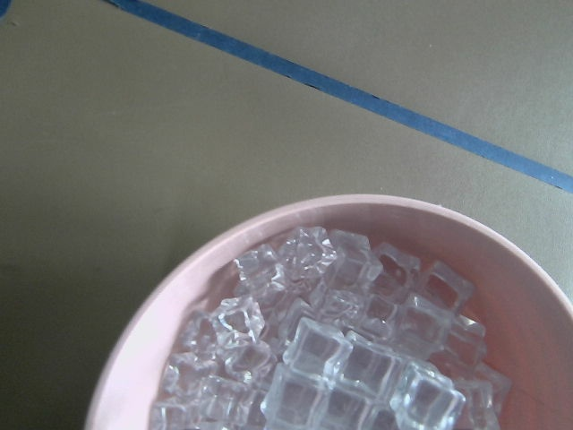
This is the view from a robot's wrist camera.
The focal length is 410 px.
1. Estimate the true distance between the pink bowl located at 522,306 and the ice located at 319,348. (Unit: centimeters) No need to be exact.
roughly 9 cm
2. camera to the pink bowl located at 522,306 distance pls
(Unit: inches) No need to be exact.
Somewhere near 7 in.
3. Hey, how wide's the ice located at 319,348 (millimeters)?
25 mm or so.
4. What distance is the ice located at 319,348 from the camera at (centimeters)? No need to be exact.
About 19 cm from the camera.
